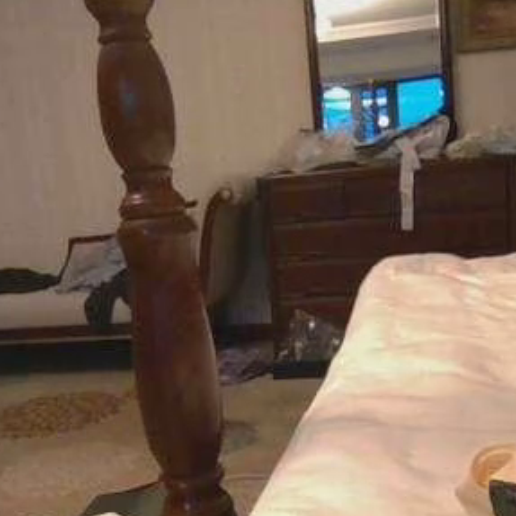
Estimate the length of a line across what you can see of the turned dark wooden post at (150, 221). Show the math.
True span ≈ 7.5 cm
Opposite edges: (120, 226), (187, 216)
Apparent span = sqrt((187 - 120)^2 + (226 - 216)^2) = 68 px
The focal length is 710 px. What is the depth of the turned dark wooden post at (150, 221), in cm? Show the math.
Distance from the camera = focal length * true span / apparent span = 710 * 7.5 / 68 = 78.3 cm
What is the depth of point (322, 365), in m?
3.19
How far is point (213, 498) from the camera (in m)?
0.85
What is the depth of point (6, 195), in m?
4.09
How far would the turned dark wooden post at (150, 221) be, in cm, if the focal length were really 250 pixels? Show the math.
Distance from the camera = focal length * true span / apparent span = 250 * 7.5 / 68 = 27.6 cm
